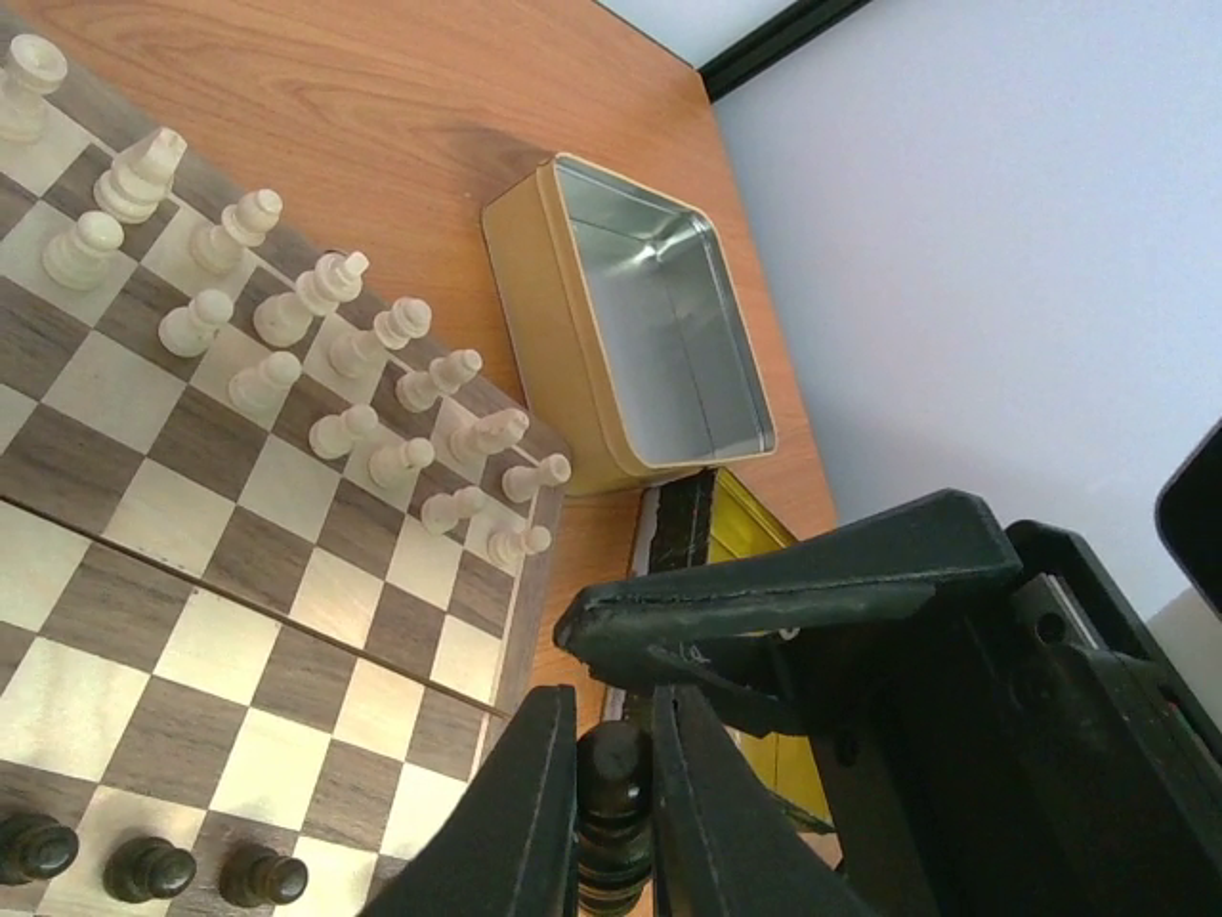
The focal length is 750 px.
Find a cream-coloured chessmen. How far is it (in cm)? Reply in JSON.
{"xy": [329, 285], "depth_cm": 24.7}
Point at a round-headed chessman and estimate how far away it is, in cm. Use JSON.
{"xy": [35, 65], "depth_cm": 20.7}
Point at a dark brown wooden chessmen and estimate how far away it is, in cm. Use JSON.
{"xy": [256, 877], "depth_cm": 20.6}
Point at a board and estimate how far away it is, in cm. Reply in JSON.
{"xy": [128, 447], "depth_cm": 22.5}
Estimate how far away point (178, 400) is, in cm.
24.1
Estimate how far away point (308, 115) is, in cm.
35.0
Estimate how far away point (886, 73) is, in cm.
72.5
